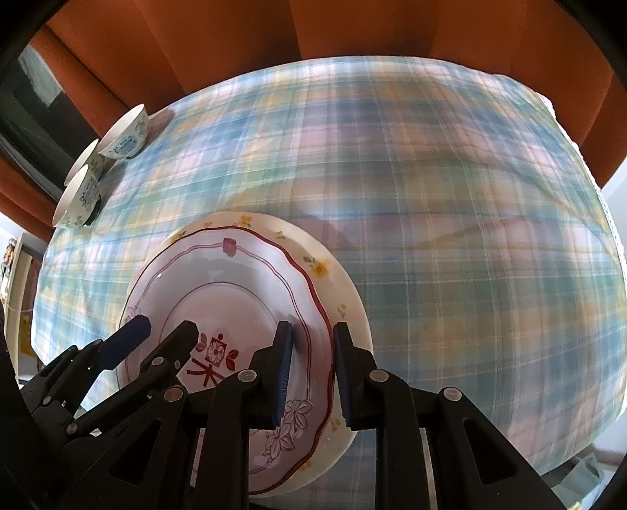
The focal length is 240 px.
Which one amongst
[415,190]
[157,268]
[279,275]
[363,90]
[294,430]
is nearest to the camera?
[294,430]

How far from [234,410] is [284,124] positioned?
0.299 meters

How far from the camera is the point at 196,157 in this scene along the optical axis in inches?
10.69

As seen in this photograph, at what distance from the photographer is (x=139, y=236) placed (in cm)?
24.3

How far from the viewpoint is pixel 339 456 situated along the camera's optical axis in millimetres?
100

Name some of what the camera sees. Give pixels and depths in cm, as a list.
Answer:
- blue plaid tablecloth [450,235]: 17.3 cm

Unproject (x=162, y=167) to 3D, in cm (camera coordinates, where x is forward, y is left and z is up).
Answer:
(28.6, 22.2, 15.1)

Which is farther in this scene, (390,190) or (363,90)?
(363,90)

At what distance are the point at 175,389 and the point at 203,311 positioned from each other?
0.098 m

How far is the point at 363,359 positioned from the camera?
0.092 m

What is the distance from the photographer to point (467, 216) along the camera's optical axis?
0.175m

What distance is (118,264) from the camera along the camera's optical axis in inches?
9.33

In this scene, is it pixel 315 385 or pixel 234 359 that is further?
pixel 234 359

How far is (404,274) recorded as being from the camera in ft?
0.564

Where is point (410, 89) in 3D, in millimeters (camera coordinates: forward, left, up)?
(253, -141, 255)

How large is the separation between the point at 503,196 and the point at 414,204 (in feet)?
0.328

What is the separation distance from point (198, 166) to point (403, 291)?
27.4 cm

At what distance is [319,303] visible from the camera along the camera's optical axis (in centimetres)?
12.6
